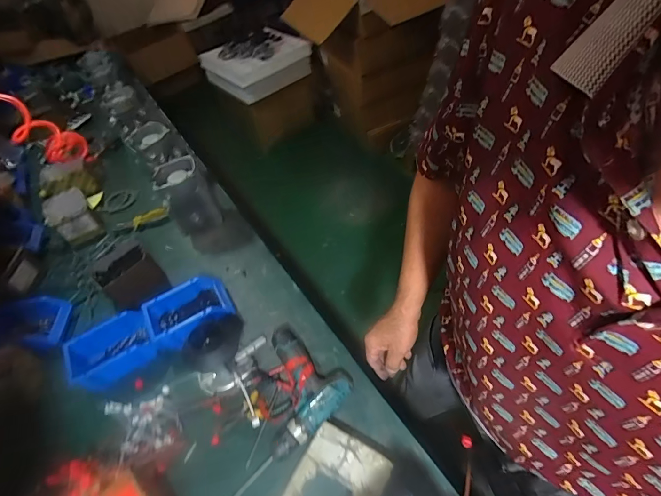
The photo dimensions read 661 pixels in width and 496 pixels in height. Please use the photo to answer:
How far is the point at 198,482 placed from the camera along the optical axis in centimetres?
63.1

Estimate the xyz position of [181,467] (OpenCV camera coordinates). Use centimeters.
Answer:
(-27.8, 40.9, 65.1)

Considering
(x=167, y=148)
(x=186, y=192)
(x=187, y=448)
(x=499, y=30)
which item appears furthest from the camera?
(x=167, y=148)

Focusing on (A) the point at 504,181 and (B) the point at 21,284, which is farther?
(B) the point at 21,284

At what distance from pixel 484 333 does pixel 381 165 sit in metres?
2.15

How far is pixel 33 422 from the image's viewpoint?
759 mm

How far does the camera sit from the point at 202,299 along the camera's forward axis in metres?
0.90

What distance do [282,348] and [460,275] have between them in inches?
19.77

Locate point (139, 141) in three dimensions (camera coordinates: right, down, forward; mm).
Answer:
(-588, -329, 1077)

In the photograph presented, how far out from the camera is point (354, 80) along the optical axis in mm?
2011

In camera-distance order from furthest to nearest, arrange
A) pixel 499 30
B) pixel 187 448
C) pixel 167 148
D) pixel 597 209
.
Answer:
pixel 167 148 → pixel 187 448 → pixel 499 30 → pixel 597 209

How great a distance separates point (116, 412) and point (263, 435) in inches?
12.98

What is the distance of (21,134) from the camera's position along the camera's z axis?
1035 mm

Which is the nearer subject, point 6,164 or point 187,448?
point 187,448

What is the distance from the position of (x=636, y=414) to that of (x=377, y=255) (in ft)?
5.26

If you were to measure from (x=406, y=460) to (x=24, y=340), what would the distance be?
87.1 centimetres

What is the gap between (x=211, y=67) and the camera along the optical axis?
206.4 cm

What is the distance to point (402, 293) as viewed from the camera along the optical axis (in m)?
0.55

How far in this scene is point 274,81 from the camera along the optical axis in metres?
2.34

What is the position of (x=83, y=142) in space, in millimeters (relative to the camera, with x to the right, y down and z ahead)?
(-892, -382, 1262)

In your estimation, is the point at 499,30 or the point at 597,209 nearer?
the point at 597,209

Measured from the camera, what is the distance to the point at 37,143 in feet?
4.80

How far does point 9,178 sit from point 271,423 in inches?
45.06
